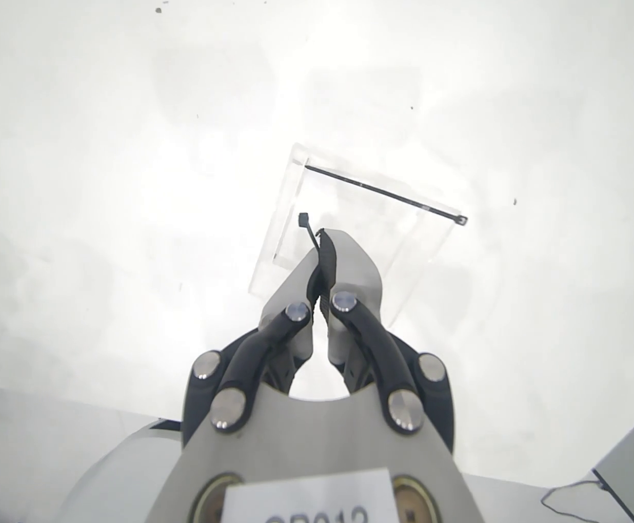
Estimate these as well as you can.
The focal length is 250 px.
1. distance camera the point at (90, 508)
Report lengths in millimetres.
Approximately 350 millimetres.
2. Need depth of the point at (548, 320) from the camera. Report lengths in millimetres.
Approximately 178 millimetres.
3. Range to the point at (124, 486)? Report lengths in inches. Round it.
Approximately 15 inches.
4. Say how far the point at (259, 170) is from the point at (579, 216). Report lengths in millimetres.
Approximately 217 millimetres.
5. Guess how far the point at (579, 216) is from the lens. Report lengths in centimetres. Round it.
Approximately 15 centimetres.
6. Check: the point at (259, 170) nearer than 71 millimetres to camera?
No.
